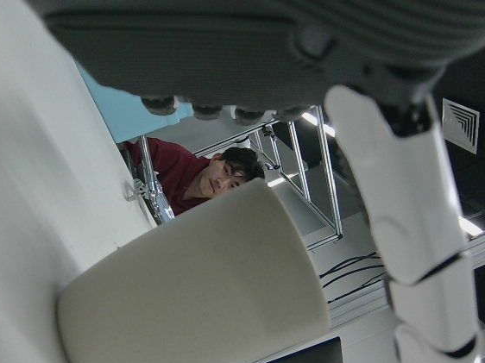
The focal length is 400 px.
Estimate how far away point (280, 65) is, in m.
0.083
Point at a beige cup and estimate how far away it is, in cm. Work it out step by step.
Position in the image: (215, 291)
Endpoints: (68, 355), (305, 250)
Span in the image = √((305 − 68)² + (355 − 250)²) = 259 px
Actual span ≈ 10.5 cm
Depth = focal length × actual span ÷ span in the image = 400 × 10.5 ÷ 259 = 16.2 cm
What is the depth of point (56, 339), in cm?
16.5
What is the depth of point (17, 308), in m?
0.145
